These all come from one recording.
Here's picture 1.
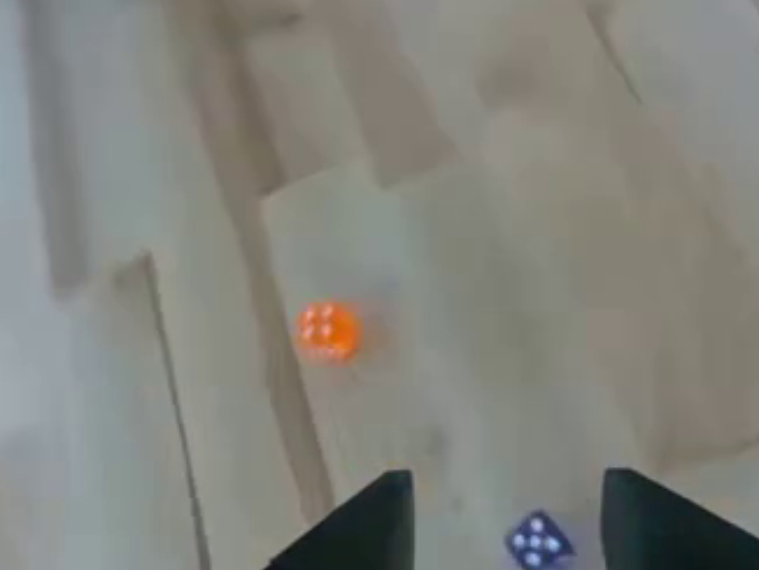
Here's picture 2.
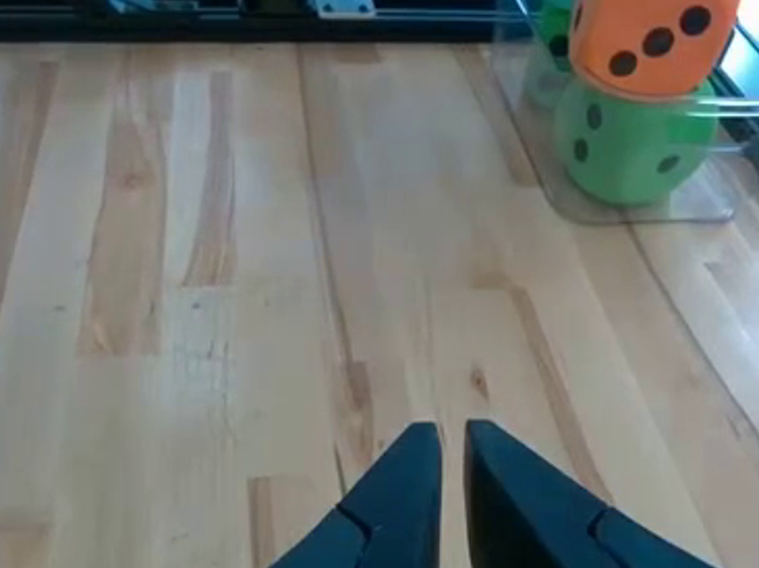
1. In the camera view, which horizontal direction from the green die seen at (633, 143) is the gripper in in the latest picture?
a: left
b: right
a
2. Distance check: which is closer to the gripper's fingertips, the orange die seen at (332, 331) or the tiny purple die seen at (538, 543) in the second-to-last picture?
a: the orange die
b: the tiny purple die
b
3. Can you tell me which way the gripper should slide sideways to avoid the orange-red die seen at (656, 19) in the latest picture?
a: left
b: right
a
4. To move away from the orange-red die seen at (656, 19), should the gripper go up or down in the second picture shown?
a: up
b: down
b
